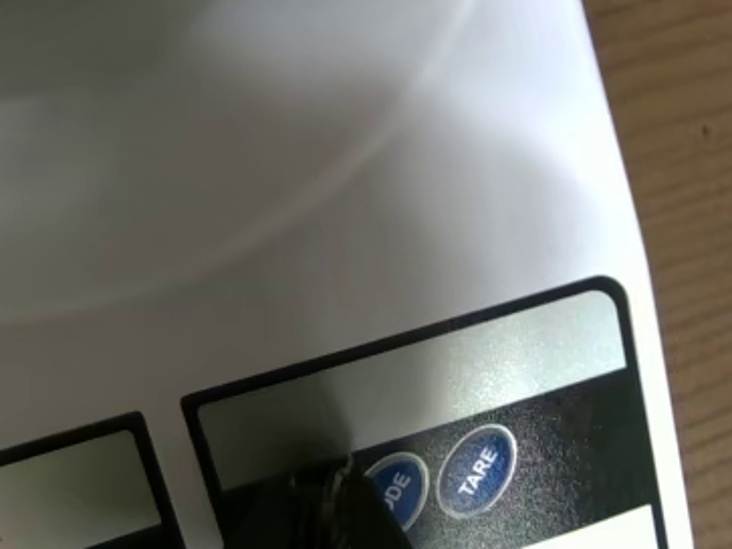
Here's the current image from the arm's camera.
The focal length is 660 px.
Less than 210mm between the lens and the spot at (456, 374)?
yep
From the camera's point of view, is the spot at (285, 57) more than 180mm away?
nope
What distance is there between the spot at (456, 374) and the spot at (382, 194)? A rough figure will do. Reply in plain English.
I get 29mm.
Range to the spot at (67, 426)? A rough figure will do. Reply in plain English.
Depth: 86mm.
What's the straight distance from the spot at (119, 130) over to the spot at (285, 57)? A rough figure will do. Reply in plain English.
That's roughly 24mm.
